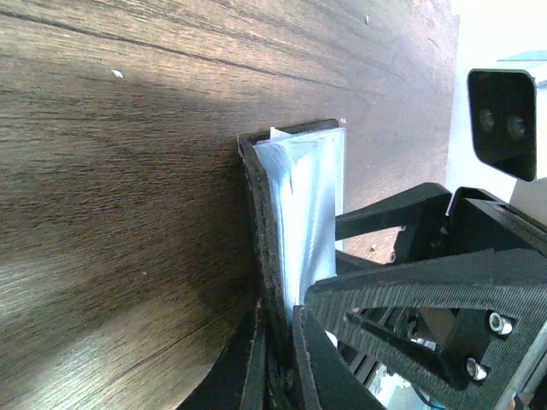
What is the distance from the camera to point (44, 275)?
8.1 cm

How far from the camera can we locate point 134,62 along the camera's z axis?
0.308 ft

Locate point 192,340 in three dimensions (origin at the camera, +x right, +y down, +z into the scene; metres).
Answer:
(-0.032, 0.050, 0.125)

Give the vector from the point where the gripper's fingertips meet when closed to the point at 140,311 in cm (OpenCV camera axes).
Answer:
(-4.4, -0.2, 1.0)

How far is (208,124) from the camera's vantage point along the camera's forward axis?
120 mm

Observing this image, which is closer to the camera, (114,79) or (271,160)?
(114,79)

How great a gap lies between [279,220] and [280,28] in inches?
3.86

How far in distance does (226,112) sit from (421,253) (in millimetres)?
119

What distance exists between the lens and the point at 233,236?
13.8 cm

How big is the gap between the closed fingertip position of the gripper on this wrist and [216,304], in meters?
0.05

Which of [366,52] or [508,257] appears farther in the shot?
[366,52]

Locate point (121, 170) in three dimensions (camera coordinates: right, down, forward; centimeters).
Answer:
(-4.4, -1.1, 9.5)

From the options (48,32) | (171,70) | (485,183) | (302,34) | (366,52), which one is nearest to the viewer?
(48,32)

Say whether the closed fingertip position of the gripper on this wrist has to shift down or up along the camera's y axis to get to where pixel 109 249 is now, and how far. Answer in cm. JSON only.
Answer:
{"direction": "up", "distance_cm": 2.3}

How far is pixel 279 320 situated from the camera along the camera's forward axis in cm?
9.2

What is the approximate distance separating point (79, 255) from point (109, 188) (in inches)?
0.77

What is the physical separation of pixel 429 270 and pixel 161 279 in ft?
0.29

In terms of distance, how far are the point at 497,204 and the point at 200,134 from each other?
134 mm

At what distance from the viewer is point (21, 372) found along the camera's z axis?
7.9cm

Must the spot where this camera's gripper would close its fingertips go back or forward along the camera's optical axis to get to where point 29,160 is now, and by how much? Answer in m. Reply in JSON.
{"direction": "back", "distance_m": 0.019}

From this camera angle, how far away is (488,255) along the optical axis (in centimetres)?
11.0

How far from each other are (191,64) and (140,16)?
0.02 meters

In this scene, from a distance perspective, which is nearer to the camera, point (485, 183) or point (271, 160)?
point (271, 160)

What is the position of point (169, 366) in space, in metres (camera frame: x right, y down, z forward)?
(-0.038, 0.056, 0.117)

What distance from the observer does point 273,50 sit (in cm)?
14.6

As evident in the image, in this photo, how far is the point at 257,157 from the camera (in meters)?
0.12

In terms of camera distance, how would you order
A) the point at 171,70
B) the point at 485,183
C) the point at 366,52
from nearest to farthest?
1. the point at 171,70
2. the point at 366,52
3. the point at 485,183
